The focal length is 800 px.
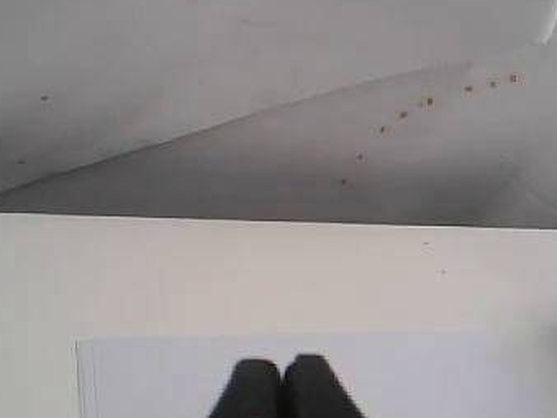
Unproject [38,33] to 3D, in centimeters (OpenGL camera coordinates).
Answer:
(-21.0, 15.3, -71.2)

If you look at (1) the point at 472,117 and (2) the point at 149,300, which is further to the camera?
(1) the point at 472,117

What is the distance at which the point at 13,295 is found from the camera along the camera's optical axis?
1.882ft

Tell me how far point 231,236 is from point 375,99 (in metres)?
0.25

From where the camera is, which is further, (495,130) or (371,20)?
(495,130)

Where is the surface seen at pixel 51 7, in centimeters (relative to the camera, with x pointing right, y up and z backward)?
(-19.5, 17.3, -70.1)

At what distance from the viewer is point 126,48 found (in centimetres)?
74.1

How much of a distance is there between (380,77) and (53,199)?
1.166 ft

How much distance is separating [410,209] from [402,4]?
25.5 cm

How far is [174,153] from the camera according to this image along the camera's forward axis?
82.4 centimetres

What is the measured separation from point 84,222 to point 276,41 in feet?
0.83

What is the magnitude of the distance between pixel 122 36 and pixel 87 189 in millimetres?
171

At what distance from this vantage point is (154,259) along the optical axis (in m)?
0.65

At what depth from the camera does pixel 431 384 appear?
0.56 metres

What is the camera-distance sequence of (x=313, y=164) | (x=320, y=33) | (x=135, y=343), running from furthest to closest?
(x=313, y=164) > (x=320, y=33) > (x=135, y=343)

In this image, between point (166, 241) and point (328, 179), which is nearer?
point (166, 241)

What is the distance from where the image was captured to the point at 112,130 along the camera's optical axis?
789 mm

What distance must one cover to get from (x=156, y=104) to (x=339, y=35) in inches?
7.47

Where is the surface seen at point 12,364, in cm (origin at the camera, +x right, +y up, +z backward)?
(-16.8, -9.8, -50.7)

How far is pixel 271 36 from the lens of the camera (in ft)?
2.53

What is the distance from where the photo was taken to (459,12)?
0.80m

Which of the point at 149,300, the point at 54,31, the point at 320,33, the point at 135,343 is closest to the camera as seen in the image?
the point at 135,343

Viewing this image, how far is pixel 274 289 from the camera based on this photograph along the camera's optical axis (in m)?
0.64
